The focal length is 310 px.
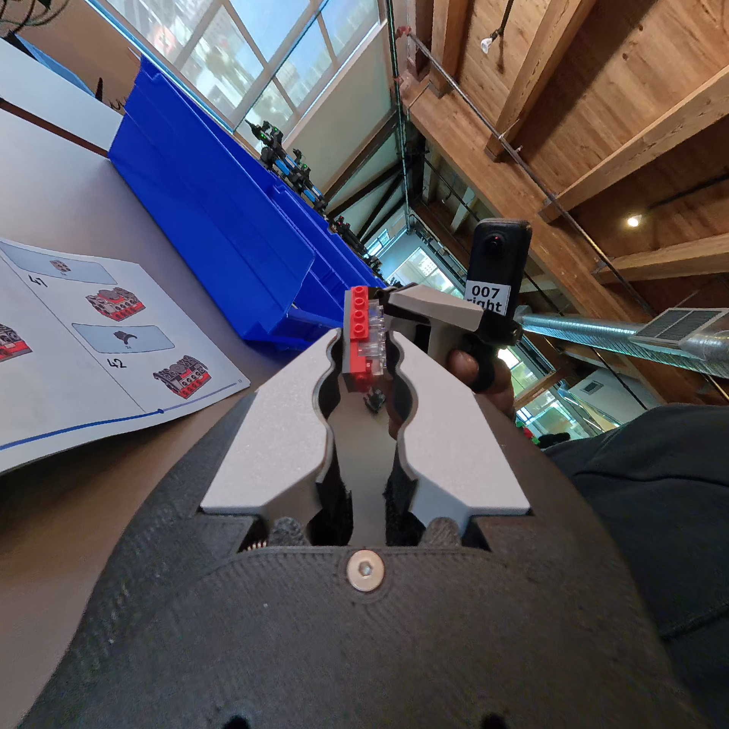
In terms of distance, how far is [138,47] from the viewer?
7.073 feet

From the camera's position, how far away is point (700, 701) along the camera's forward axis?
14.9 cm

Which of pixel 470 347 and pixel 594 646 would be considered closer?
pixel 594 646

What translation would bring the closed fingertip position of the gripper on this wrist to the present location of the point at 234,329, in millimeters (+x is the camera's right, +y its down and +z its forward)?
(-120, -16, 130)

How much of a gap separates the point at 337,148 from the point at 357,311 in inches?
220.28

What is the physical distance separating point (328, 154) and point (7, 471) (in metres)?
5.576

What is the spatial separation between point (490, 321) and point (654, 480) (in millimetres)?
203

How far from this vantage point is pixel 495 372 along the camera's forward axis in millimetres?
225

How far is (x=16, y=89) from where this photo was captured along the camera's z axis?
0.923ft

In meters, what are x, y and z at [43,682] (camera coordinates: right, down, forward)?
(-0.085, 0.085, 0.081)

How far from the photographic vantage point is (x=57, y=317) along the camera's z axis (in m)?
0.147

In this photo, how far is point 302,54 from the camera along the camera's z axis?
10.364 feet

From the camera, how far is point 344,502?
0.748 feet

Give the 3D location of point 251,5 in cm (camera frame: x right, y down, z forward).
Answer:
(-92.2, -293.4, 249.7)

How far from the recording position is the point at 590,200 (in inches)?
149.86

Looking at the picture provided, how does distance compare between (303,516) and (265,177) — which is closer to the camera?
(303,516)

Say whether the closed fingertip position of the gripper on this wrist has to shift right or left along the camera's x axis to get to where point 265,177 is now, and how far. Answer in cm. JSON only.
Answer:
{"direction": "left", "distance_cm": 15.4}

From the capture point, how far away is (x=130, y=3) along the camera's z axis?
1994mm

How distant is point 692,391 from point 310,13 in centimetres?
619.5

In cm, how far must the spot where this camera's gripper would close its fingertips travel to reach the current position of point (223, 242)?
19.7

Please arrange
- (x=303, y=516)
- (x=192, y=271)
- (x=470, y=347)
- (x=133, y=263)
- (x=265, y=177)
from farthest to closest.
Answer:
(x=265, y=177) → (x=192, y=271) → (x=133, y=263) → (x=470, y=347) → (x=303, y=516)

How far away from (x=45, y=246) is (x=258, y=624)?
24.6 centimetres

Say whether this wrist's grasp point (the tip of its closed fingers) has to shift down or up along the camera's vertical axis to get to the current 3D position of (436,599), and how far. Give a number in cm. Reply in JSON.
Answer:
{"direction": "down", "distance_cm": 5.2}

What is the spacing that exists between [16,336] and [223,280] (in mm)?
174

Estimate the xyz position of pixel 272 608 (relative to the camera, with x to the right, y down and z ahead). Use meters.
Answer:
(-0.014, 0.037, 0.046)

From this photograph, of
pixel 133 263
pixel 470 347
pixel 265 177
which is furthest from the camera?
pixel 265 177

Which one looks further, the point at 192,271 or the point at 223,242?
the point at 192,271
